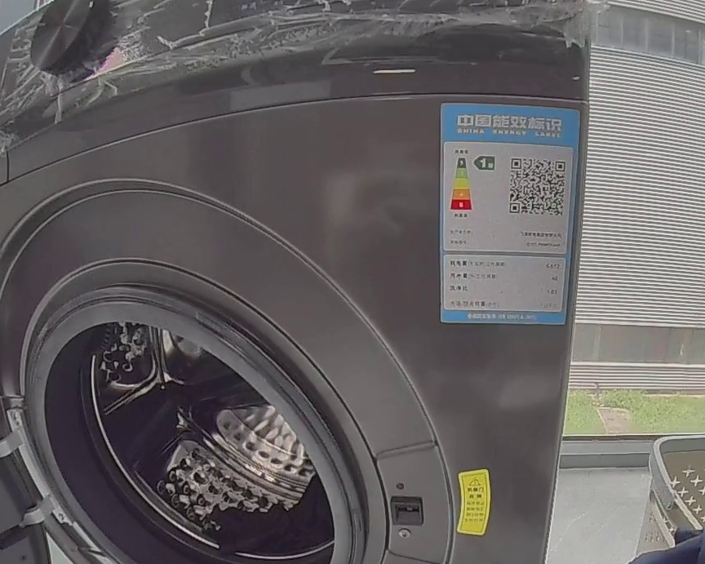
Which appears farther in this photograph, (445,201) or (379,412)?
(379,412)

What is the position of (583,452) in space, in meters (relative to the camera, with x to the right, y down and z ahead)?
(0.583, 0.426, 0.913)

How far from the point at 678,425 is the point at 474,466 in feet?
3.584

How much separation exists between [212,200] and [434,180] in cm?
12.4

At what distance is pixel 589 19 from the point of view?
0.172 meters

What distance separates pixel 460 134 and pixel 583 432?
1.073 m

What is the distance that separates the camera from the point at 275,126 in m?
0.229

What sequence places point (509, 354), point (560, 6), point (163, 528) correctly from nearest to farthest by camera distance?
point (560, 6), point (509, 354), point (163, 528)

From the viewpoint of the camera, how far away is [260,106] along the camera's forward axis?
0.754 ft

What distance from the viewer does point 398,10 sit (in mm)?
192

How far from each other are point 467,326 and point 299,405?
117 mm

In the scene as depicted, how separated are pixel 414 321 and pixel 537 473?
0.122 m

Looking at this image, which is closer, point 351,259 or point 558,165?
point 558,165

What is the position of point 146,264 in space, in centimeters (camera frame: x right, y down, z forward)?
(-13.4, -1.5, 28.2)

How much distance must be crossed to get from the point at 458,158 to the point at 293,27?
4.15 inches

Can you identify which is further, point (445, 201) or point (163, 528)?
point (163, 528)

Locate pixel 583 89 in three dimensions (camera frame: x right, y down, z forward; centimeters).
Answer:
(10.4, -10.1, 18.6)

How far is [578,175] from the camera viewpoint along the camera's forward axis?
19.2 centimetres

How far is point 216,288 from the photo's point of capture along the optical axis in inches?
10.60

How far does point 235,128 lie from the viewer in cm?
23.6

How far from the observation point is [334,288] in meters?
0.240

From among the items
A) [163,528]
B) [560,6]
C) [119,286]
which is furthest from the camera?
[163,528]

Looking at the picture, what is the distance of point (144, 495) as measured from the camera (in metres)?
0.441
